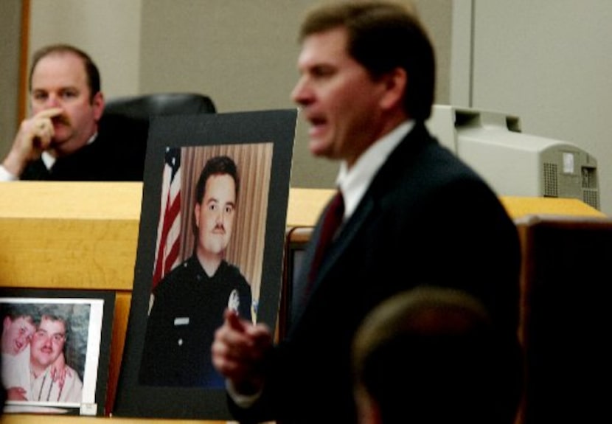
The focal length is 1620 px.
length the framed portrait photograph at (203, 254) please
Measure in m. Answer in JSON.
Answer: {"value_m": 0.57}
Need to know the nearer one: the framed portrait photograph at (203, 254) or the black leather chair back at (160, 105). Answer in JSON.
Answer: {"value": "framed portrait photograph"}
